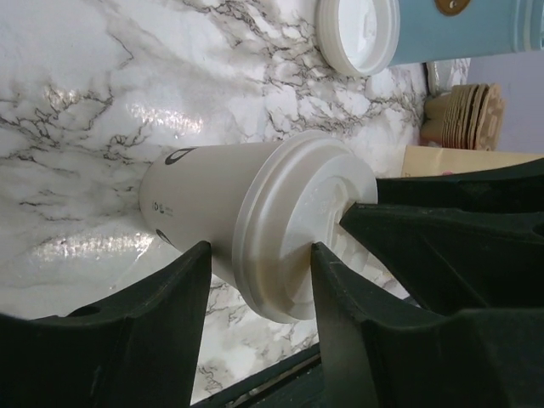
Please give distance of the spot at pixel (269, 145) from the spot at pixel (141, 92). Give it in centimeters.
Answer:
~9.9 centimeters.
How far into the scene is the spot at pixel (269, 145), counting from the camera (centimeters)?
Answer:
~14.9 centimeters.
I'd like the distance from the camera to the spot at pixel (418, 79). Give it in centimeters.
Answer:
~50.6 centimeters.
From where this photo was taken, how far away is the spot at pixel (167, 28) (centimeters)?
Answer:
~20.1 centimeters.
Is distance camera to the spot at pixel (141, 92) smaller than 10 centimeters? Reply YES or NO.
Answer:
NO.
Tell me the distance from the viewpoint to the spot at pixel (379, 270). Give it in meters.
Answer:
~0.521 meters.
